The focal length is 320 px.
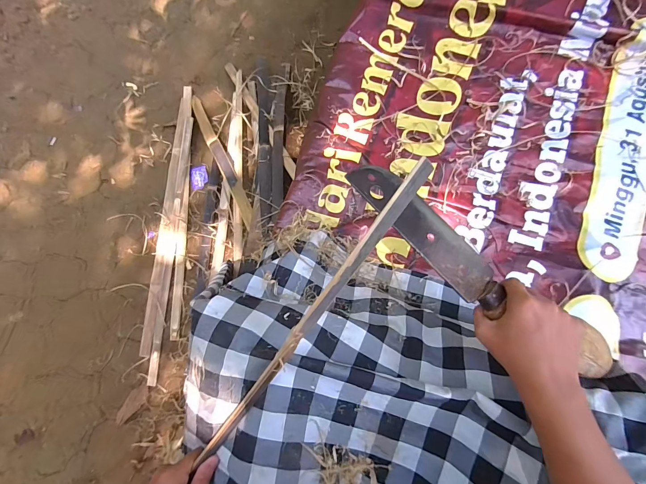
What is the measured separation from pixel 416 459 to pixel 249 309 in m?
0.28

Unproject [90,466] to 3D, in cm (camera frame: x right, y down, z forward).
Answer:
(-70.0, 67.5, 95.7)

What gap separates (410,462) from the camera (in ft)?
1.29

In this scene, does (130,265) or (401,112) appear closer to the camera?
(401,112)

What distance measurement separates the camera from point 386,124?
0.63 meters

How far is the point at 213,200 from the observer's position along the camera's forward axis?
1.07 m

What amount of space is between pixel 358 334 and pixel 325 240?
0.573 ft

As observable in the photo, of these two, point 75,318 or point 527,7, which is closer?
point 527,7

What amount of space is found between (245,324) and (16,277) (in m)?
1.18

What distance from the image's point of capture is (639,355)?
51.4 centimetres

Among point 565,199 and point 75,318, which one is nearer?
point 565,199

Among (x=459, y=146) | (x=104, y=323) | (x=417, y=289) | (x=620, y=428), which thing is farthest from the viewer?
(x=104, y=323)

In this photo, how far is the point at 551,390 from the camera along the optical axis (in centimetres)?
31.1

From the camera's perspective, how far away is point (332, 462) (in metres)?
0.39

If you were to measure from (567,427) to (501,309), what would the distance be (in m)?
0.12

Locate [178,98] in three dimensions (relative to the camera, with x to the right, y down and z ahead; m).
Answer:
(-0.522, -0.517, 1.151)

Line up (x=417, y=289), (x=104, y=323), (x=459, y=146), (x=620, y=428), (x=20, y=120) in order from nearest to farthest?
(x=620, y=428), (x=417, y=289), (x=459, y=146), (x=104, y=323), (x=20, y=120)

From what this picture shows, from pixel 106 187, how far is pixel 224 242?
0.50 m

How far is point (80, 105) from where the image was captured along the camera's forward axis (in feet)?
3.86

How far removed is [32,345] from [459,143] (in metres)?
1.42

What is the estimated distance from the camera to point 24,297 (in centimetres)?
108.7

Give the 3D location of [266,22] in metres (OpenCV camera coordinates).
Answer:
(-0.213, -0.820, 1.190)

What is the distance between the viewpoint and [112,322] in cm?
104.8
